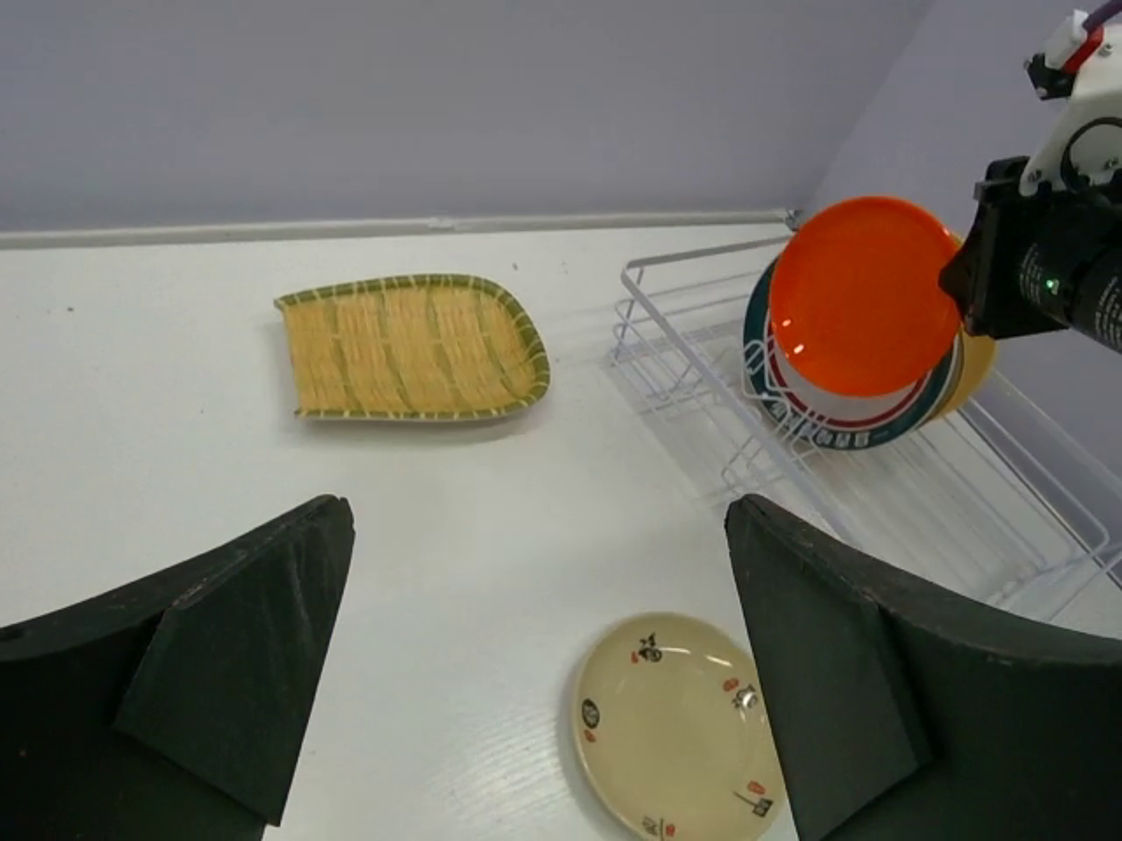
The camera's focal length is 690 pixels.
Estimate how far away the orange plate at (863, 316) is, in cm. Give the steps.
Physical size ≈ 15.2 cm
Opposite edges: (861, 199), (866, 396)
Apparent size = sqrt((866 - 861)^2 + (396 - 199)^2) = 197 px
Distance from the camera = focal length * physical size / apparent size = 690 * 15.2 / 197 = 53.2 cm
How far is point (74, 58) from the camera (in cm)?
49.8
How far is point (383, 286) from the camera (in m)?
0.59
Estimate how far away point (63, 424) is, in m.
0.46
